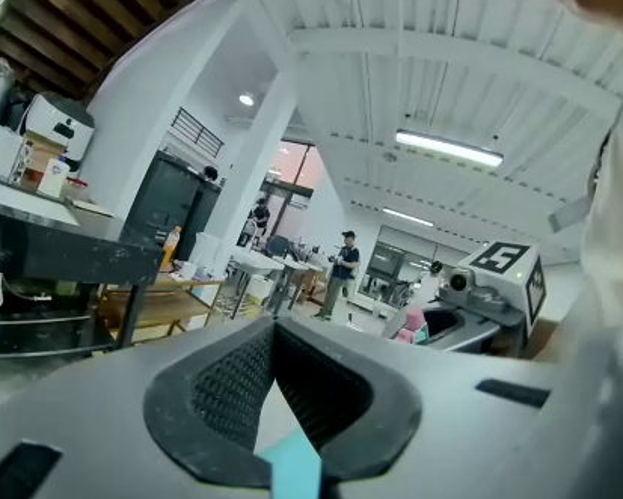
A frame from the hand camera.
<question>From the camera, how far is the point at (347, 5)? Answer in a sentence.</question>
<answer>From the viewpoint of this photo, the point at (347, 5) is 1151 millimeters away.</answer>
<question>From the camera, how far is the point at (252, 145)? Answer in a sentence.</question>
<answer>From the viewpoint of this photo, the point at (252, 145) is 1813 millimeters away.</answer>
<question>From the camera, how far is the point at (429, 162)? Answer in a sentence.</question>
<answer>From the viewpoint of this photo, the point at (429, 162) is 3082 millimeters away.</answer>
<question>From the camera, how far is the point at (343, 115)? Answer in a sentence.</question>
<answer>From the viewpoint of this photo, the point at (343, 115) is 2707 millimeters away.</answer>
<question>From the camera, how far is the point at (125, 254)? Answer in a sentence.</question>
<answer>From the viewpoint of this photo, the point at (125, 254) is 579 millimeters away.</answer>
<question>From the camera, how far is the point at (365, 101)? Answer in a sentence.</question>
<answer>From the viewpoint of this photo, the point at (365, 101) is 2289 millimeters away.</answer>
